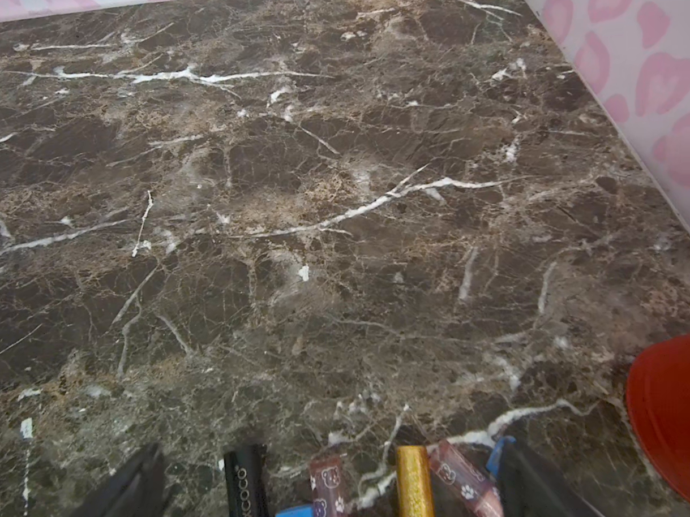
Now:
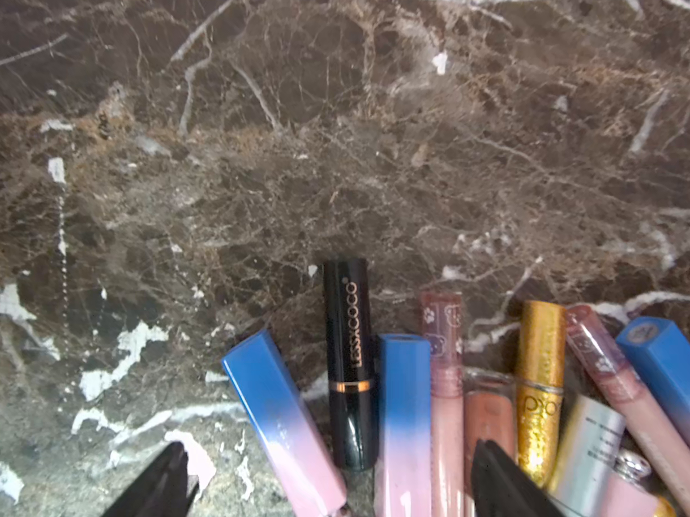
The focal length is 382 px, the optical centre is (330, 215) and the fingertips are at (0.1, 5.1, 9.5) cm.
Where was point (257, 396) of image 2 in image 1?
out of view
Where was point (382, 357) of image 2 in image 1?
out of view
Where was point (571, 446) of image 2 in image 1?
out of view
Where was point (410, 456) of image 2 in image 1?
out of view
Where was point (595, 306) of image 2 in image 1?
[461, 437]
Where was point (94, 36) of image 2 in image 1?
[60, 320]
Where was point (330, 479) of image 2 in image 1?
out of view
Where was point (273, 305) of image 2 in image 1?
[191, 504]
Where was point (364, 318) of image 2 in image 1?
[257, 498]
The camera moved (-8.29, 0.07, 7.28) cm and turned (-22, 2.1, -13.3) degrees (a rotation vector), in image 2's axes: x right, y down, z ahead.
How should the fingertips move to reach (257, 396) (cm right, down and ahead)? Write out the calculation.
In image 1: out of view, so can't triangulate
Depth ≈ 15.2 cm
Right of the camera ≈ -2.9 cm
Down from the camera ≈ 6.8 cm
Offset = (right, down, depth) - fingertips = (-2.9, 6.8, 15.2) - (0.1, 5.1, 9.5) = (-3.0, 1.7, 5.7) cm
Between the fingers? no
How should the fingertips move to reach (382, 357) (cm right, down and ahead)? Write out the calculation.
In image 1: out of view, so can't triangulate
Depth ≈ 16.4 cm
Right of the camera ≈ 2.2 cm
Down from the camera ≈ 5.7 cm
Offset = (right, down, depth) - fingertips = (2.2, 5.7, 16.4) - (0.1, 5.1, 9.5) = (2.1, 0.6, 6.9) cm
Between the fingers? no
